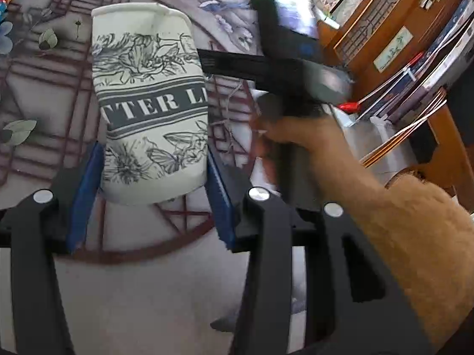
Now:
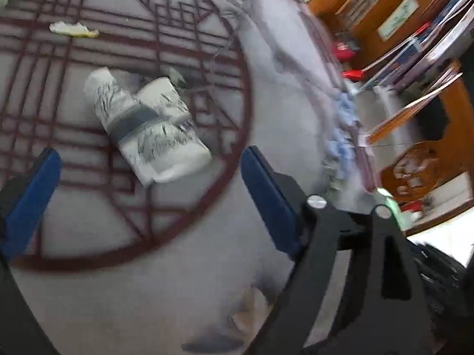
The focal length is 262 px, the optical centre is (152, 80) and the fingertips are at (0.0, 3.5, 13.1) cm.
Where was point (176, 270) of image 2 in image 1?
[205, 260]
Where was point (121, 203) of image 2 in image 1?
[164, 208]
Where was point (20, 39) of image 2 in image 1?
[74, 76]
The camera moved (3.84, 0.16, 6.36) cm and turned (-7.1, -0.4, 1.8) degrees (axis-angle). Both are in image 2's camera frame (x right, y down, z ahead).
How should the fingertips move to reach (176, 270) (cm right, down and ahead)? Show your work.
In image 1: (205, 260)
Lens distortion: large, but it mostly cancels out here
With the camera's turn undone = (205, 260) rotated by (7.1, 0.4, -1.8) degrees = (208, 214)
Shift in y = 214 − 270 = -56 px
Pixels from centre = 214 − 80 = 134 px
Depth = (focal length × move down − pixels from centre × move ahead) ÷ shift = (262 × 0.16 − 134 × 6.36) ÷ (-56) = (41.92 − 852.24) ÷ (-56) = -810.32 ÷ (-56) = 14.5 cm
Right of the camera ≈ 1.6 cm
Down from the camera ≈ 13.2 cm
Offset = (right, down, depth) − fingertips = (1.6, 13.2, 14.5) − (0.0, 3.5, 13.1) = (1.6, 9.7, 1.4) cm
Between the fingers? no
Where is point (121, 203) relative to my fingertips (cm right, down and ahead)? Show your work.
In image 1: (164, 208)
Lens distortion: too large to triangulate
Depth by eye ≈ 17.4 cm
Right of the camera ≈ -2.3 cm
Down from the camera ≈ 9.0 cm
Offset = (right, down, depth) − fingertips = (-2.3, 9.0, 17.4) − (0.0, 3.5, 13.1) = (-2.3, 5.5, 4.3) cm
Between the fingers? no
